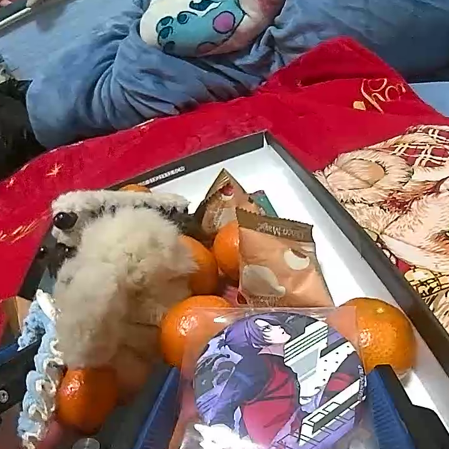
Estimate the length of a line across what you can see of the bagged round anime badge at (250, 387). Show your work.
Actual size ≈ 5.6 cm
Edge pixels: (188, 387), (365, 388)
Apparent size = sqrt((365 - 188)^2 + (388 - 387)^2) = 177 px
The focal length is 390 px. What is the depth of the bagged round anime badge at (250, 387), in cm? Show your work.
Depth = focal length * actual size / apparent size = 390 * 5.6 / 177 = 12.3 cm
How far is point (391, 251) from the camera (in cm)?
21.8
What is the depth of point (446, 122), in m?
0.313
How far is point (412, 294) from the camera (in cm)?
14.5
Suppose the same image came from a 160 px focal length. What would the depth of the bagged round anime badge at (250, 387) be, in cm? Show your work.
Depth = focal length * actual size / apparent size = 160 * 5.6 / 177 = 5.1 cm
